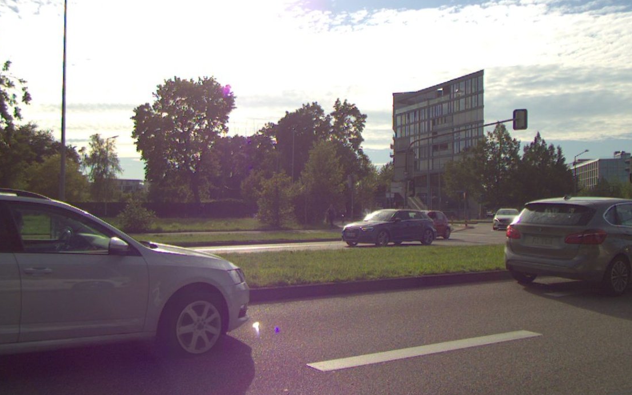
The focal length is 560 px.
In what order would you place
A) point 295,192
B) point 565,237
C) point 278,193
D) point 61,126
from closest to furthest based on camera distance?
point 565,237
point 61,126
point 278,193
point 295,192

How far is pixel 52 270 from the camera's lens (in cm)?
432

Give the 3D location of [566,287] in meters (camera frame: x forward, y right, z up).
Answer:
(9.81, 4.09, -1.42)

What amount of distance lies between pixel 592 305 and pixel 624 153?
15880 mm

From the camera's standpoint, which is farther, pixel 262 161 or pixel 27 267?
pixel 262 161

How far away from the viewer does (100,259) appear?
461cm

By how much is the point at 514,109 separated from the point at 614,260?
68.0 ft

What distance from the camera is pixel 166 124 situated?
76472 mm

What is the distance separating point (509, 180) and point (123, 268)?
3145 inches

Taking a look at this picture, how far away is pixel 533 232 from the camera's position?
9.72 m

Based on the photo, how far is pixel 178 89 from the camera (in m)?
76.3

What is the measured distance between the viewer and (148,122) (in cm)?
7754

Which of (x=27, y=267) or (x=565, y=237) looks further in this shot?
(x=565, y=237)

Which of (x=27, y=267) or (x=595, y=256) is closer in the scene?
(x=27, y=267)

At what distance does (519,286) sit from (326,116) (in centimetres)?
6858

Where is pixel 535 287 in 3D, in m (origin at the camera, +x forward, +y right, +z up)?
(9.78, 3.59, -1.43)

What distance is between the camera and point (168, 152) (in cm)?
7623

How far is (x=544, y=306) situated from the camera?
26.7 feet

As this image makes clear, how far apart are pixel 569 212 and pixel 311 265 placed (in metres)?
4.22

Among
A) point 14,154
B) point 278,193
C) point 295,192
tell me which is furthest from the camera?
point 14,154

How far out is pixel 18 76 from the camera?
2148 cm

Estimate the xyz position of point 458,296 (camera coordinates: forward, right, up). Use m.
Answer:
(8.59, 2.07, -1.40)

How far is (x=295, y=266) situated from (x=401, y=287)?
174 centimetres
